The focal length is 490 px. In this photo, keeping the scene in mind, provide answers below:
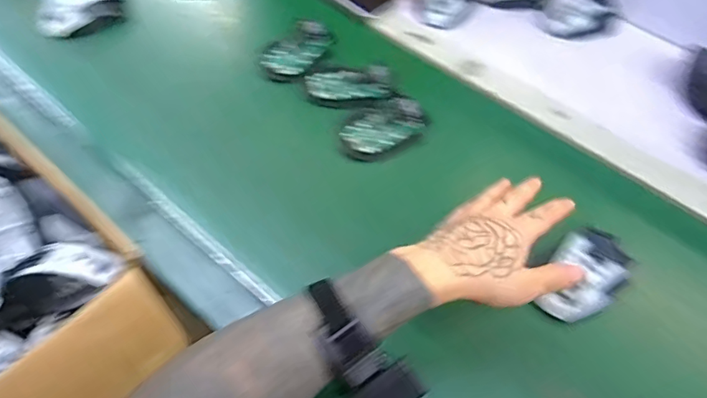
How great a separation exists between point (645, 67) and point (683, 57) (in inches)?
1.94

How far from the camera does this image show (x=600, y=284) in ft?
1.60

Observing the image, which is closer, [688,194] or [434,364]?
[434,364]

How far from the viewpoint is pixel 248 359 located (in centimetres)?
29.3

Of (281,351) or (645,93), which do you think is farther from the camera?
(645,93)

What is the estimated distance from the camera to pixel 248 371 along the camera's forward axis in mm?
290

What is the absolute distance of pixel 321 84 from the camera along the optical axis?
62.5 cm

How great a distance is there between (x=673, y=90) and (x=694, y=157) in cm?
11.0

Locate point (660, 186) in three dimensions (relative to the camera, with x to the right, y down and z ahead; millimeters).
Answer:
(358, -13, 616)

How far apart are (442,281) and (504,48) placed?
1.704 feet

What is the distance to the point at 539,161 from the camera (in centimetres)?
63.2

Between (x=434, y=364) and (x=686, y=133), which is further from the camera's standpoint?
(x=686, y=133)

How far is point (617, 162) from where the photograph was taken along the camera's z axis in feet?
2.06

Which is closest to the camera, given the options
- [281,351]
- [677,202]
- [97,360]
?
[281,351]

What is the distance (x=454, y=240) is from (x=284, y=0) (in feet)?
1.65

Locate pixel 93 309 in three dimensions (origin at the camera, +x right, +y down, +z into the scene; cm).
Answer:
(-21.7, 9.2, 38.6)

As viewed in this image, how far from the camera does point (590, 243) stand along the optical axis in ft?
1.66

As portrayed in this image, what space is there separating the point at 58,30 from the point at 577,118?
68.3 cm

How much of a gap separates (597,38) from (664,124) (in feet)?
0.56

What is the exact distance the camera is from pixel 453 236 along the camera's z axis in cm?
37.7

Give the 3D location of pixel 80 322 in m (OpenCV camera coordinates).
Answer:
(-0.223, 0.101, 0.376)

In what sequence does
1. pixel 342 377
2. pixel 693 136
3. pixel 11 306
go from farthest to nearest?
pixel 693 136, pixel 11 306, pixel 342 377

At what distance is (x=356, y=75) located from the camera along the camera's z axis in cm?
63.7
